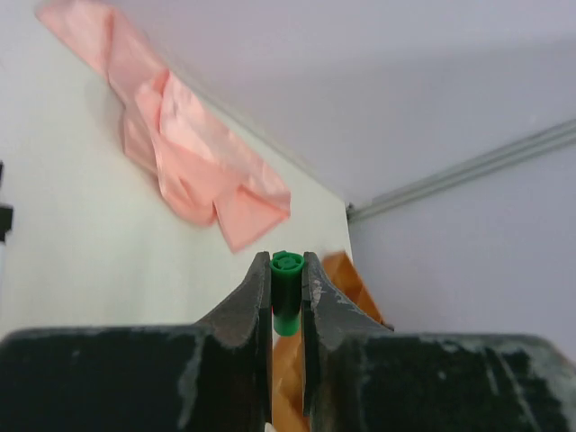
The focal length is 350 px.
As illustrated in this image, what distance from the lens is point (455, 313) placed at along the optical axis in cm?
72.4

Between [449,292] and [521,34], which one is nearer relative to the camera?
[521,34]

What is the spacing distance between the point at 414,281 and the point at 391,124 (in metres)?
0.36

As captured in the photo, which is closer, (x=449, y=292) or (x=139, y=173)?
(x=139, y=173)

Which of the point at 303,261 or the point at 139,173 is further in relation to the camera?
the point at 139,173

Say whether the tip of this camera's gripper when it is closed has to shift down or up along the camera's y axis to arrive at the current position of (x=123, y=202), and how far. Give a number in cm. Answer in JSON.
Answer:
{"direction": "up", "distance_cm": 3.3}

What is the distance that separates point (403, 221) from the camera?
0.87 m

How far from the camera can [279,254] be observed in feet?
0.44

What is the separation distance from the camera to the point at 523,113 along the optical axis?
0.68m

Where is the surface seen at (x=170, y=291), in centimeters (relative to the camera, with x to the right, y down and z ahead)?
(-14.4, 8.9, 41.1)

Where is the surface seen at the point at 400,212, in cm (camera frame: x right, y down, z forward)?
(27.1, -0.6, 88.4)

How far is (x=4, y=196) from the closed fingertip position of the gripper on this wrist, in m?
0.30

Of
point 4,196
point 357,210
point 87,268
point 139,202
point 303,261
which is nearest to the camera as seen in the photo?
point 303,261

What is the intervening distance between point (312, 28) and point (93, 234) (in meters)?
0.39

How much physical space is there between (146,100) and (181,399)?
462 mm

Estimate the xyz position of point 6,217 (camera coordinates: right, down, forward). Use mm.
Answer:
(-243, 2, 295)

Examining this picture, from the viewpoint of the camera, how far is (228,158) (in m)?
0.53

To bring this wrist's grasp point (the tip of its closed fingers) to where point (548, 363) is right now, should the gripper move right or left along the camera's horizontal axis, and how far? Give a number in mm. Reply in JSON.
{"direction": "right", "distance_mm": 26}

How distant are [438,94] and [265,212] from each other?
37.3cm

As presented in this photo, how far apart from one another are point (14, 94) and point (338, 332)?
41.9 cm

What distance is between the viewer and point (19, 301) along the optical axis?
290 millimetres

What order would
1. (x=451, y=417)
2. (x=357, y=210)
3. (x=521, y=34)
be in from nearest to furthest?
(x=451, y=417) → (x=521, y=34) → (x=357, y=210)

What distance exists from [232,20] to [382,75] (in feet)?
0.83

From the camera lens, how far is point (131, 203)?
0.41 m

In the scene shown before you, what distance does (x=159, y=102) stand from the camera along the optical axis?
1.502ft

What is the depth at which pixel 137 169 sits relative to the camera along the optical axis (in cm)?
43.0

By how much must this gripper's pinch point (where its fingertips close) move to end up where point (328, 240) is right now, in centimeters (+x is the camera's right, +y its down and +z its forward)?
(7.9, 3.7, 62.6)
